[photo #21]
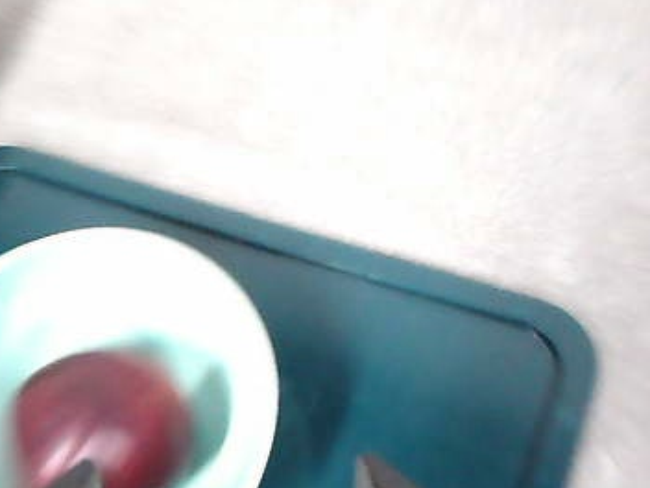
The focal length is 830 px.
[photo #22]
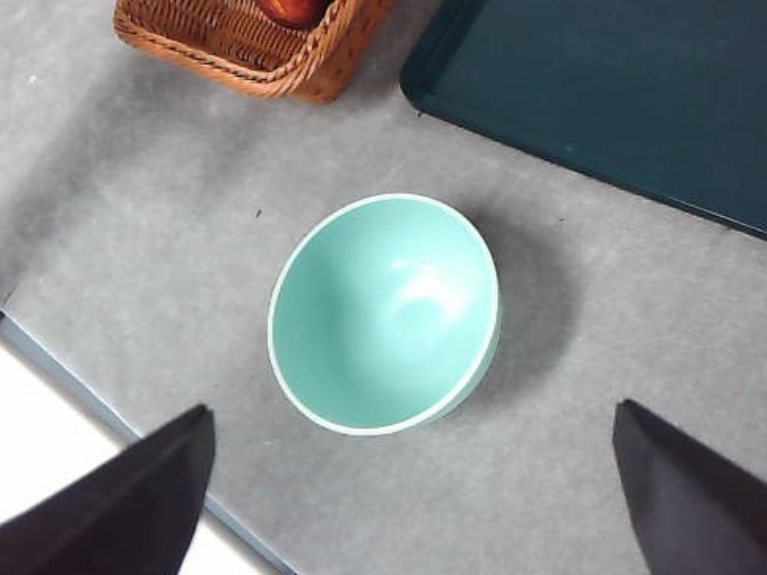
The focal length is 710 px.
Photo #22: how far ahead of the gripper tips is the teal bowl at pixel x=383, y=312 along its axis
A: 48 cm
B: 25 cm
B

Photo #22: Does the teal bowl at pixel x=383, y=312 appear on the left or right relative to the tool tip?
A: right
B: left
B

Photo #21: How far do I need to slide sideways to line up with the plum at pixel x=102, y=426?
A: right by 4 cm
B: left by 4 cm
B

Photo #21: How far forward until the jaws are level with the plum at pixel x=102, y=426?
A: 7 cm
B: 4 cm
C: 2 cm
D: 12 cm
D

